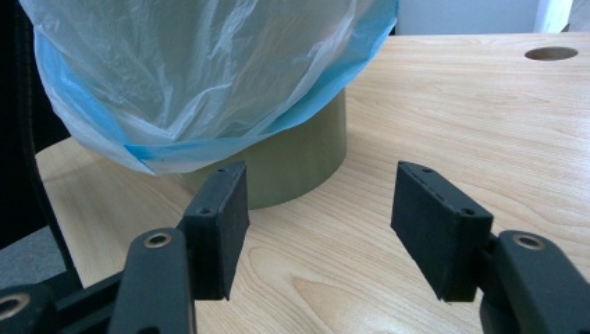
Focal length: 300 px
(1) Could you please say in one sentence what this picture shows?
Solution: A robot gripper's two black fingers reach over a light wooden table, near an olive-green container covered with a translucent plastic bag that has a blue edge.
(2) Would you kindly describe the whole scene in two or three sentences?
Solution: The view looks across a light wood-grain tabletop, with a black gripper finger on each side of the foreground. At the upper left stands an olive-green round container with a pale plastic bag draped over its top. A round hole is visible in the tabletop at the upper right, and a patch of grey floor shows at the lower left.
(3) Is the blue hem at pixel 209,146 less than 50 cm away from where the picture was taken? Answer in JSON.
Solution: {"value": true}
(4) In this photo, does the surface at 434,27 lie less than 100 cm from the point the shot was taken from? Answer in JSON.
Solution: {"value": false}
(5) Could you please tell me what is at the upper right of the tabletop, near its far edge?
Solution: It is a round hole in the tabletop.
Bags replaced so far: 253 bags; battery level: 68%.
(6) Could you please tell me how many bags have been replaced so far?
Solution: 253 bags
